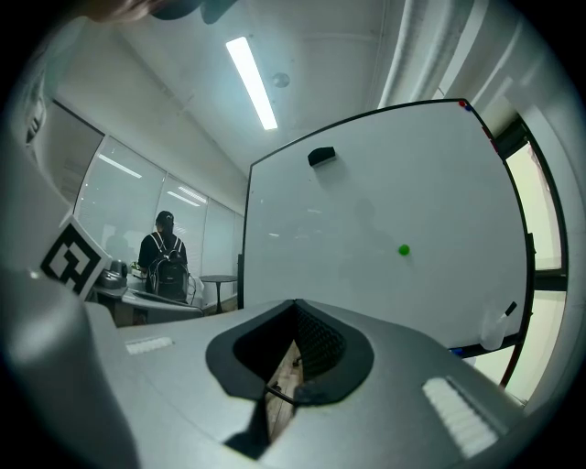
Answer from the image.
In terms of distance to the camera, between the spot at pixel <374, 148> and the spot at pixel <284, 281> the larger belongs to the spot at pixel <284, 281>.
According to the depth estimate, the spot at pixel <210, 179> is 2.231m from the camera.
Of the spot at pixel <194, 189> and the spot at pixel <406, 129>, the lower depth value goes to the spot at pixel <406, 129>.
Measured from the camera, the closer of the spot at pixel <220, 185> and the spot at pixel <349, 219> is the spot at pixel <349, 219>.
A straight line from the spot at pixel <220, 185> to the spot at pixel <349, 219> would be 2.774m long.
